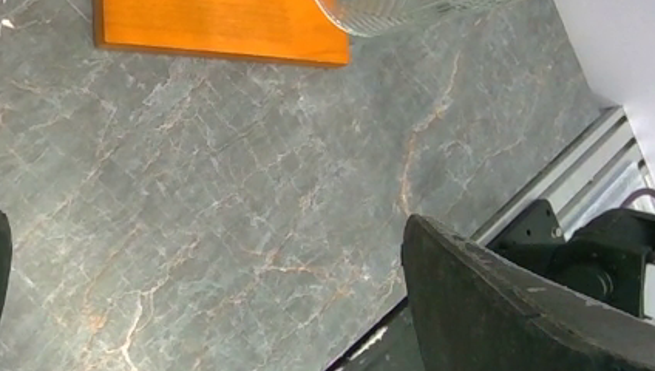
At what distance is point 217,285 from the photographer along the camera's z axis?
0.475m

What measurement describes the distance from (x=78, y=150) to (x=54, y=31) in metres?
0.080

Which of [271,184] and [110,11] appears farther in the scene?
[271,184]

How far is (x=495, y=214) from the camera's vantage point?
0.684 m

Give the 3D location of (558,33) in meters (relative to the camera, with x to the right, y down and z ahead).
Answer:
(0.253, -0.172, 0.787)

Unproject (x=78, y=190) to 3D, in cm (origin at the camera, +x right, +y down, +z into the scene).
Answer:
(-16.1, 0.4, 41.4)

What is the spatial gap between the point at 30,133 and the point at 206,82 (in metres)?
0.138

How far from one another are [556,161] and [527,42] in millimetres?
131

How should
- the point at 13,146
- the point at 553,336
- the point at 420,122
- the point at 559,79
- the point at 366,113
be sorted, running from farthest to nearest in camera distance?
the point at 559,79
the point at 420,122
the point at 366,113
the point at 13,146
the point at 553,336

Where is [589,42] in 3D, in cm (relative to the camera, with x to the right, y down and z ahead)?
(29.2, -16.4, 80.5)

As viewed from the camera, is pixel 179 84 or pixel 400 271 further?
pixel 400 271

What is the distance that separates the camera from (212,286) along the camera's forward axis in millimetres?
473

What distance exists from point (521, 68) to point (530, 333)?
2.227 feet

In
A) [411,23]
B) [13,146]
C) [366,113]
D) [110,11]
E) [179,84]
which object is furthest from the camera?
[366,113]

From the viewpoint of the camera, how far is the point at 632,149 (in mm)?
857

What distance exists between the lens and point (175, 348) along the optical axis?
0.450 metres

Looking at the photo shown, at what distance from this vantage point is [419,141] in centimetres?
62.5

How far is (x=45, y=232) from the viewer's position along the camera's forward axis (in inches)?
15.69

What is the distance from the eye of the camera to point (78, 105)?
0.418 metres

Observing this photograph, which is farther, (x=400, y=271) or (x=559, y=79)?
(x=559, y=79)

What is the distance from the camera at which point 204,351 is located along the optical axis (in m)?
0.465

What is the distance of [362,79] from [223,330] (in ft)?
0.807

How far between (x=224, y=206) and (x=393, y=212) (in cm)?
17.0
